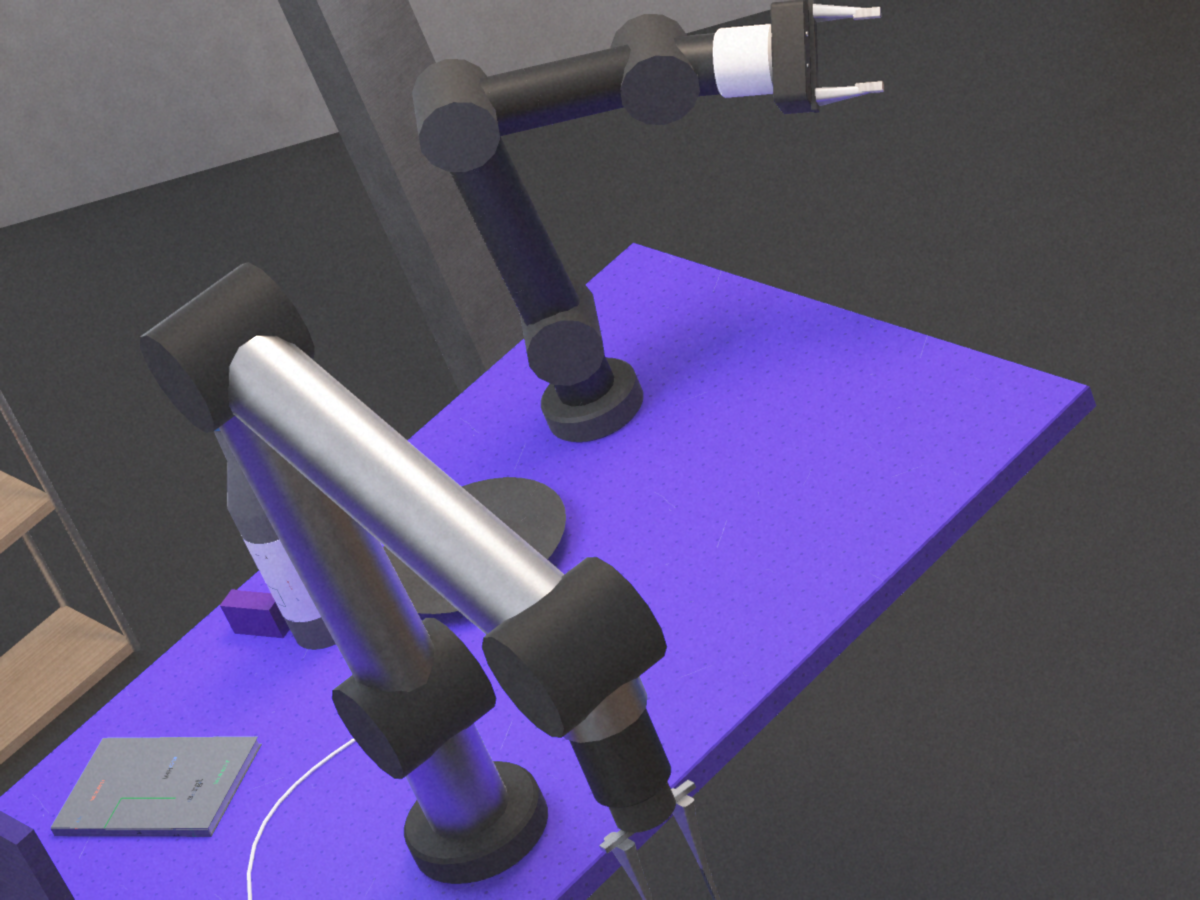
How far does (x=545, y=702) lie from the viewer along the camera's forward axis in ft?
11.100

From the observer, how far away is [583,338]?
14.208 ft

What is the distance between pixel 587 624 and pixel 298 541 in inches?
16.62

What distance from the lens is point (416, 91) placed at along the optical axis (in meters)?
4.222

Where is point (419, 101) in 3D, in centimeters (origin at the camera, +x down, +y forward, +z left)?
(-35.9, 419.8, 18.6)

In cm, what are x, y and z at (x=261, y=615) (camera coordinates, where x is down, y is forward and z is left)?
(17.5, 430.6, 35.8)

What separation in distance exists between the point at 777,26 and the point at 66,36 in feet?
9.061

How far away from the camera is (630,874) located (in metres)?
3.515

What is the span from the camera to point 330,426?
3527 millimetres

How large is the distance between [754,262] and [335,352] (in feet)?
2.256

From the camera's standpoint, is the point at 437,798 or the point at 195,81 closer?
the point at 437,798

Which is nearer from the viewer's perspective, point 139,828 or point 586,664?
point 586,664

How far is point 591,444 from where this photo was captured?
14.426 feet

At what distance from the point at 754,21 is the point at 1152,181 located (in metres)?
0.972

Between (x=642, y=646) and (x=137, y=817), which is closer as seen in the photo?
(x=642, y=646)

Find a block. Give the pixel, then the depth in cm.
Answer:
(254, 614), 431.1 cm

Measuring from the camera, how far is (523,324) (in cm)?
436.9

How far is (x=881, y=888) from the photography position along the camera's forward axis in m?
4.968
